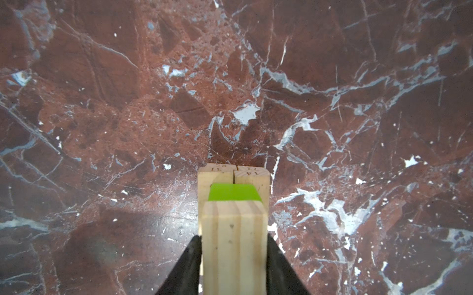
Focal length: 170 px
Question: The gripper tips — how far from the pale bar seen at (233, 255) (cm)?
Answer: That's about 2.2 cm.

